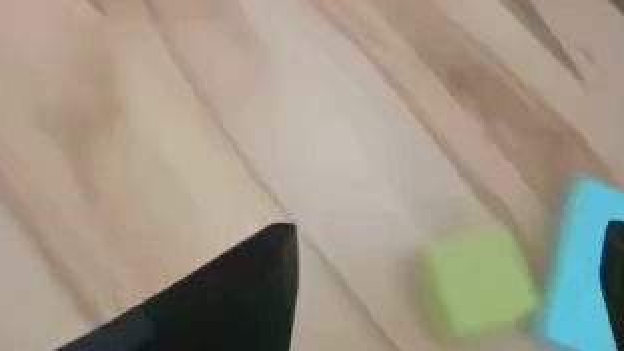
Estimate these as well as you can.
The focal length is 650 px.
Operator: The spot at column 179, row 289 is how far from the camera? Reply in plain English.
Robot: The spot at column 179, row 289 appears at a camera distance of 3.3 inches.
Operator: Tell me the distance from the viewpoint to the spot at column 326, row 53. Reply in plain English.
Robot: From where the picture was taken, the spot at column 326, row 53 is about 9.9 inches away.
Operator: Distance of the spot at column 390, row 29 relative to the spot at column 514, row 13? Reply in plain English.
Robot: Going straight from the spot at column 514, row 13 to the spot at column 390, row 29 covers 2.1 inches.
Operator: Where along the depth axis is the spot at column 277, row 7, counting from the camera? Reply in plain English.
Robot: From where the picture was taken, the spot at column 277, row 7 is about 10.1 inches away.
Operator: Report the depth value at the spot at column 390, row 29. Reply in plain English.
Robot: The estimated depth of the spot at column 390, row 29 from the camera is 10.1 inches.
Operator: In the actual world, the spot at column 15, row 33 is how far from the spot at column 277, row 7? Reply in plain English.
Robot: The distance from the spot at column 15, row 33 to the spot at column 277, row 7 is 3.7 inches.
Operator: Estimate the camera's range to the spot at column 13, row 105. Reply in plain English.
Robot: The spot at column 13, row 105 has a depth from the camera of 9.4 inches.
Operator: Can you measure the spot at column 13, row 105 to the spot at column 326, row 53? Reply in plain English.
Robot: A straight line from the spot at column 13, row 105 to the spot at column 326, row 53 would be 4.4 inches long.
